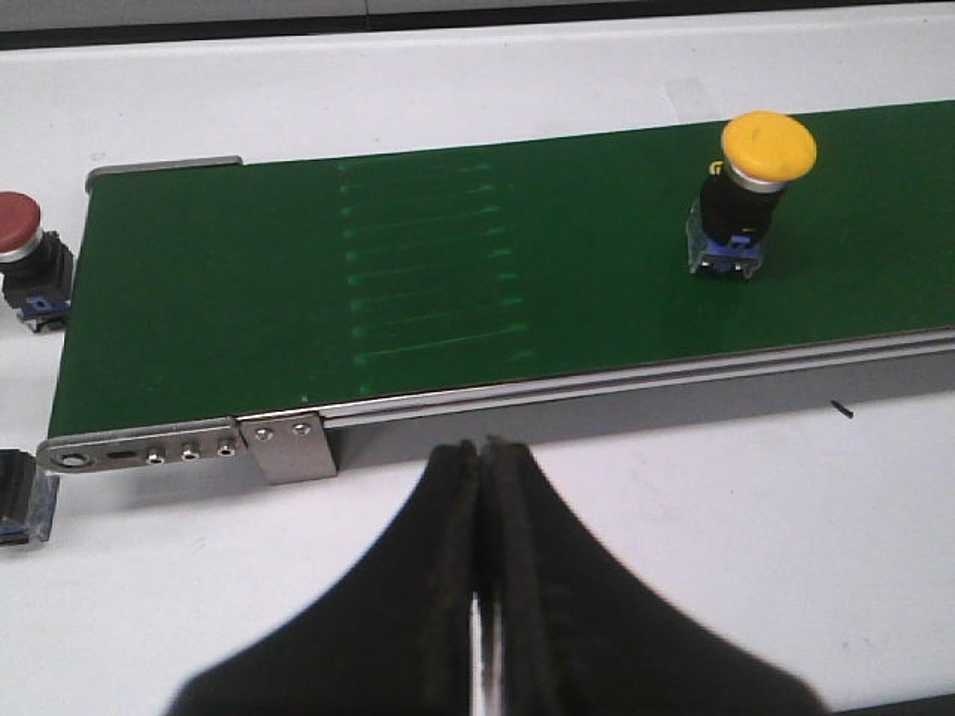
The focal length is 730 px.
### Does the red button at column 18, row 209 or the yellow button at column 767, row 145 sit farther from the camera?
the red button

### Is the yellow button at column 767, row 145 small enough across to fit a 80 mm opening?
yes

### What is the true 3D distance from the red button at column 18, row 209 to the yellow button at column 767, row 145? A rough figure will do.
35 cm

